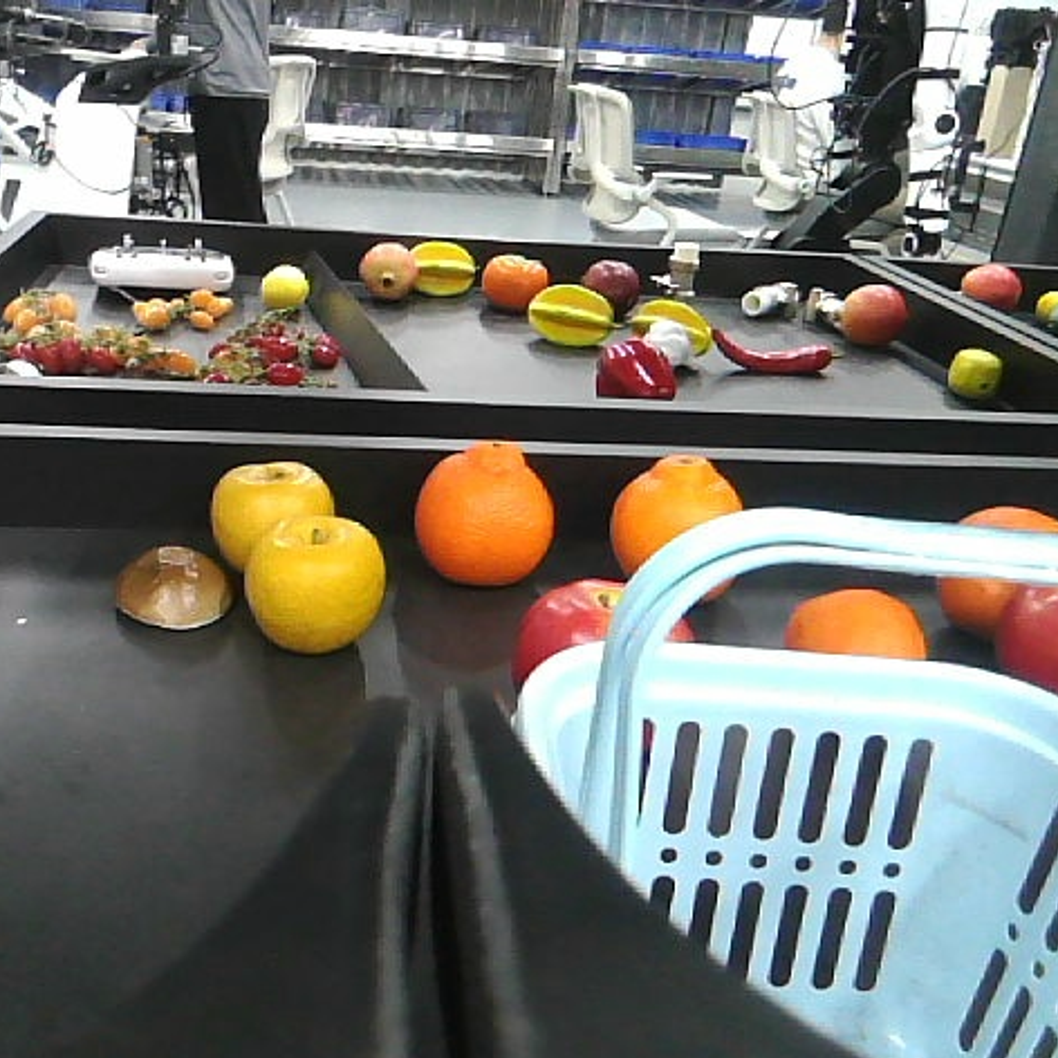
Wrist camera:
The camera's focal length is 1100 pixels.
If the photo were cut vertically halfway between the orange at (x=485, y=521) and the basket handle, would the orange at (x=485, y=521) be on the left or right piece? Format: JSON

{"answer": "left"}

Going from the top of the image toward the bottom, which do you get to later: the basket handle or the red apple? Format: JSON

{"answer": "the basket handle"}

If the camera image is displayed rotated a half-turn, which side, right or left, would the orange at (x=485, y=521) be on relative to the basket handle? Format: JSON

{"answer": "right"}

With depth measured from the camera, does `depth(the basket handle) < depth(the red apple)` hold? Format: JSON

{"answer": "yes"}

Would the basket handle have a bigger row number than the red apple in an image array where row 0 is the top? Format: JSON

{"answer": "yes"}

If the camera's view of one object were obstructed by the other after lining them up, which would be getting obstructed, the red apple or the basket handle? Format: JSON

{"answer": "the red apple"}

